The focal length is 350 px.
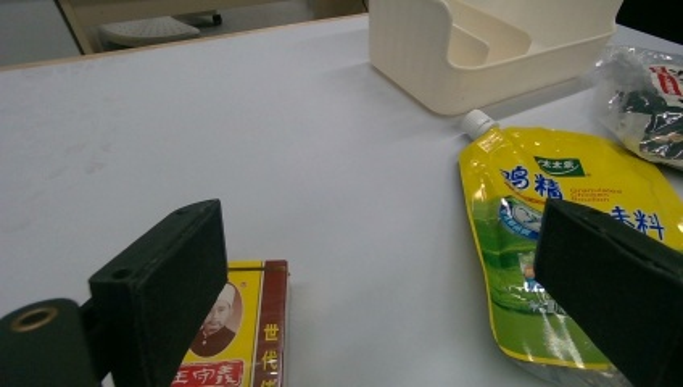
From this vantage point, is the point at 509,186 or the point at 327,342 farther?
the point at 509,186

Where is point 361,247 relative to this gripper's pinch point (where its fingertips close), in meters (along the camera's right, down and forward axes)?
(0.002, 0.024, 0.089)

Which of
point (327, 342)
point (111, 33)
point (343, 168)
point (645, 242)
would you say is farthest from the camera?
point (111, 33)

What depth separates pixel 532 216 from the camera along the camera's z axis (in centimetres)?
19.3

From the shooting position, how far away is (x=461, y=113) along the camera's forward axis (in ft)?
0.995

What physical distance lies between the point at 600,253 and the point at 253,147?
0.229 meters

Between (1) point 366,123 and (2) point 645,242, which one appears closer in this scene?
(2) point 645,242

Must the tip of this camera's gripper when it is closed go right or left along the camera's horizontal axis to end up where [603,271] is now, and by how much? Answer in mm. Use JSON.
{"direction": "right", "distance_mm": 44}

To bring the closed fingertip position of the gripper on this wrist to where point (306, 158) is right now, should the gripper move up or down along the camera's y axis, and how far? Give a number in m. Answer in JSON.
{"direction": "up", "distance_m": 0.033}

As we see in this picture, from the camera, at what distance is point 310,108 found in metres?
0.304

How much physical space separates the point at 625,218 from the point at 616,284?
193 millimetres

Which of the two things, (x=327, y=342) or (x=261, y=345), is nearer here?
(x=261, y=345)

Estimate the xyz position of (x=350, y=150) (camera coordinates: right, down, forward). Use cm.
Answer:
(0.6, -3.3, 26.5)

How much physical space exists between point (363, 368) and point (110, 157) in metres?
0.223

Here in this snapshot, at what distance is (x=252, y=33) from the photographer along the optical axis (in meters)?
0.414

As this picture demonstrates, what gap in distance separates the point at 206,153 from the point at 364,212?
0.407 feet

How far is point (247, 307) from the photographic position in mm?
149

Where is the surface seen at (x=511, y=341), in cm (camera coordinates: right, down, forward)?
(6.9, 6.0, 14.2)

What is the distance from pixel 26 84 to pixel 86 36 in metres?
1.062

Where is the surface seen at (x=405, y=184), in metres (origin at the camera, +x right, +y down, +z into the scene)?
(0.043, -0.006, 0.241)

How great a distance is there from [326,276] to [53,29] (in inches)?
52.85

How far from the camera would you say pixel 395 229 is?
0.212 m

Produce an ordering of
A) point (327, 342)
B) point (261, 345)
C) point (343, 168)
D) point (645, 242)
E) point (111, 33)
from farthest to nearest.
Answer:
point (111, 33)
point (343, 168)
point (327, 342)
point (261, 345)
point (645, 242)

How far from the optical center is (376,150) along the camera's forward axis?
26.7 centimetres

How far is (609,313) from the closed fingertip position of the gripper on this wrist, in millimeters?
64

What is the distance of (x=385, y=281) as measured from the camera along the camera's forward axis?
187mm

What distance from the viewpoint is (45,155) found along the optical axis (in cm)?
24.4
